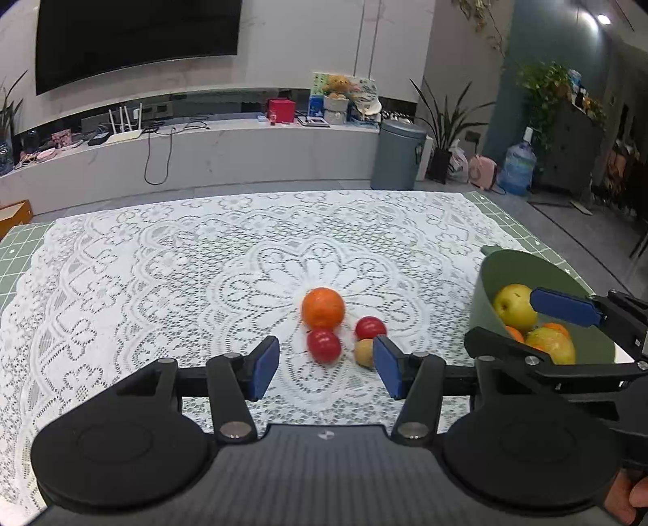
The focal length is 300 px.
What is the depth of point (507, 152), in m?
2.03
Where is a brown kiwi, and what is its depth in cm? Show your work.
Pixel: (365, 352)
Edge pixels: (363, 339), (363, 366)
Apparent span = 366 − 339 = 27 px
Actual span ≈ 2.5 cm
Depth = focal length × actual span / apparent span = 300 × 2.5 / 27 = 27.8 cm
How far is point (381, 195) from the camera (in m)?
0.59
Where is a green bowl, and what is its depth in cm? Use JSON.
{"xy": [527, 267], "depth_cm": 33.1}
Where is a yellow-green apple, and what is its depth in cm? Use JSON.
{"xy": [513, 306], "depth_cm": 29.5}
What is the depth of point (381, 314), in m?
0.34
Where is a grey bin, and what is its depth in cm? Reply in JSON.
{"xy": [399, 156], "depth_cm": 147.1}
